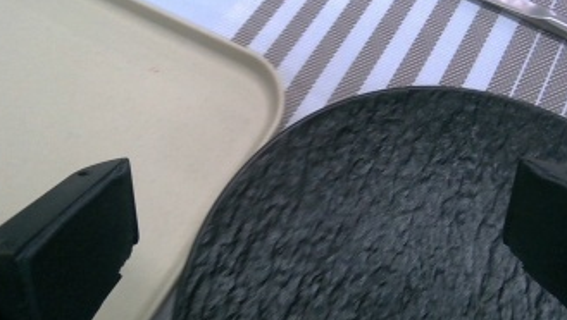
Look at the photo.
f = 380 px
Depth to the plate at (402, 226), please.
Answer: 0.157 m.
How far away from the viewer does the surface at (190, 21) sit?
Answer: 0.207 m.
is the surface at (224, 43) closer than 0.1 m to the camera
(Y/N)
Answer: N.
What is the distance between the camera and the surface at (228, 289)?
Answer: 0.148 m.
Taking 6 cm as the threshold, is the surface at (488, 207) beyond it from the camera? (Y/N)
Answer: Y.
